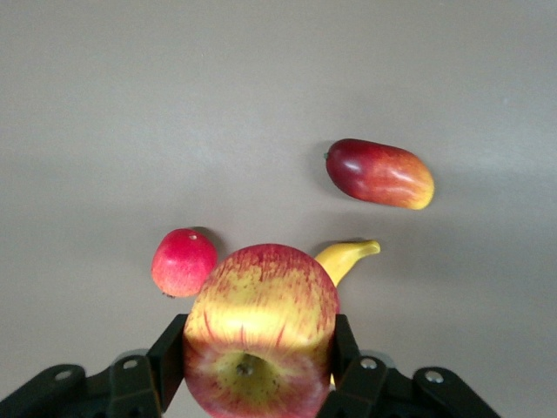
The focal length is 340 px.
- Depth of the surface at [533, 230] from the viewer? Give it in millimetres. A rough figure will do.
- approximately 388mm
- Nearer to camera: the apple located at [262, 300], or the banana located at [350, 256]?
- the apple
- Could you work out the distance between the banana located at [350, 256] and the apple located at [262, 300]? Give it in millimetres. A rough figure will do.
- approximately 276mm
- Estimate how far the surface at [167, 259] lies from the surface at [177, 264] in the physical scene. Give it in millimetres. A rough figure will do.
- approximately 12mm
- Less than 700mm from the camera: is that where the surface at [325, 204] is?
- yes
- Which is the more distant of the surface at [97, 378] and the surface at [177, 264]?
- the surface at [177, 264]
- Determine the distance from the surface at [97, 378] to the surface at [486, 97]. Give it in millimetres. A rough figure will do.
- approximately 431mm
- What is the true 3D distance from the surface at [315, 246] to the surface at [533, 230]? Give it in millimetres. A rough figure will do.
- approximately 254mm
